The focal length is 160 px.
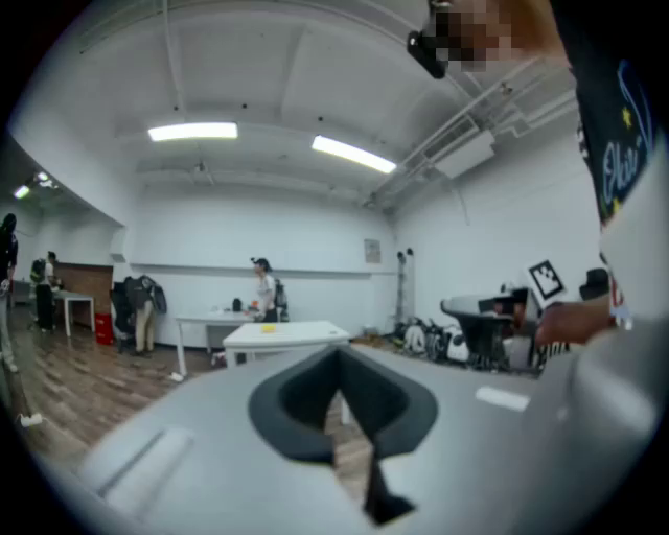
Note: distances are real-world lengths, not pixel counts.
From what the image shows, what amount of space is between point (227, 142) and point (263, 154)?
2.077 ft

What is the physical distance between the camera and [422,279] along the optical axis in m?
3.015

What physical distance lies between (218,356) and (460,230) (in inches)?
153.88

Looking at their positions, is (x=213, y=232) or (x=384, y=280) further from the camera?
(x=384, y=280)

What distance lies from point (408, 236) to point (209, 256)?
4.012 m

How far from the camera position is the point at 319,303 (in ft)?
9.670

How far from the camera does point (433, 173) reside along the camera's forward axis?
2647mm

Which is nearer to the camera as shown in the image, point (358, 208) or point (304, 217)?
point (304, 217)

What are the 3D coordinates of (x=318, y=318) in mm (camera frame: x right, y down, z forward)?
(-337, 979, 2902)

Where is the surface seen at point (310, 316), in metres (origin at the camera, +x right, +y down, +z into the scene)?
(-0.469, 0.926, 2.859)

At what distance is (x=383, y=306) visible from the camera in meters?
3.455

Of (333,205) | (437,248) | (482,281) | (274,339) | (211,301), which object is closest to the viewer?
(274,339)

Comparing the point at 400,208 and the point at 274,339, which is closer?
the point at 274,339

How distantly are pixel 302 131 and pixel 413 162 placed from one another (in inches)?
79.23

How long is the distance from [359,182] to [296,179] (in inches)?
51.15

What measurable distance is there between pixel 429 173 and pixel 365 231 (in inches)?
72.87

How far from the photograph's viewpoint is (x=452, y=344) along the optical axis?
176.6 centimetres

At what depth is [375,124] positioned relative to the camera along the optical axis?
1.827 metres

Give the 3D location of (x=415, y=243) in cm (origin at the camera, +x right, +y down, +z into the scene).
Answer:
(172.9, -49.8, 320.3)

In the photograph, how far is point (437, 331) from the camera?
2112 mm

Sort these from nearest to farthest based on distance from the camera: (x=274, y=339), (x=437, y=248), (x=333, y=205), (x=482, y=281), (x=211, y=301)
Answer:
(x=274, y=339) < (x=482, y=281) < (x=211, y=301) < (x=437, y=248) < (x=333, y=205)

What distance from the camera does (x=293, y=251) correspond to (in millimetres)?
2851

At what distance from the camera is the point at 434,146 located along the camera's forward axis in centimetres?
187.7
